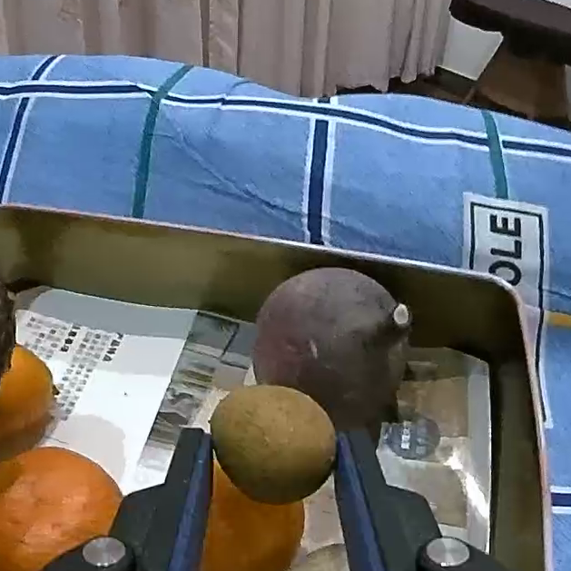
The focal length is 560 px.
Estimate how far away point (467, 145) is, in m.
0.220
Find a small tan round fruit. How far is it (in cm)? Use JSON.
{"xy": [274, 444], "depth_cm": 10.9}
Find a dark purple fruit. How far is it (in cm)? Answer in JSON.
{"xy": [330, 329], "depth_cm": 15.5}
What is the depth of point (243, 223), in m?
0.222
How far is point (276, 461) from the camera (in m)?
0.109
